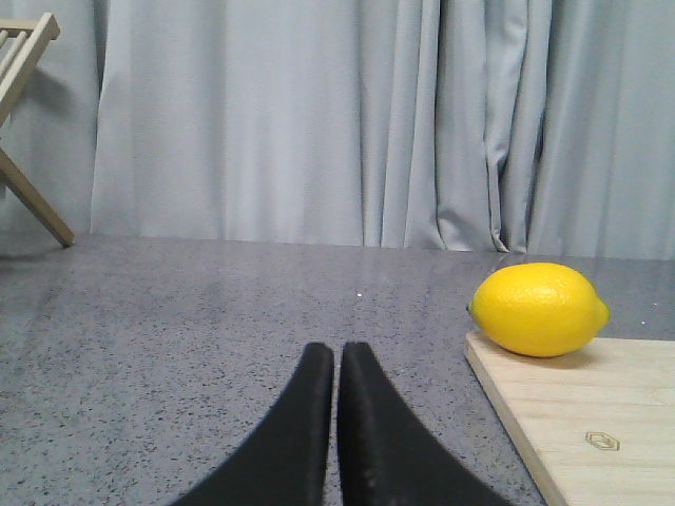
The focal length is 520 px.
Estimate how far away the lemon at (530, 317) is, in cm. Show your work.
Physical size ≈ 7.5 cm
Endpoints: (501, 347), (577, 271)
Size in pixels = √((577 - 501)² + (347 - 271)²) = 107 px
Depth = focal length × physical size / size in pixels = 520 × 7.5 / 107 = 36.4 cm
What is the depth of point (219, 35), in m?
0.685
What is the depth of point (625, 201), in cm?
76.5
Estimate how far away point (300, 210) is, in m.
0.718
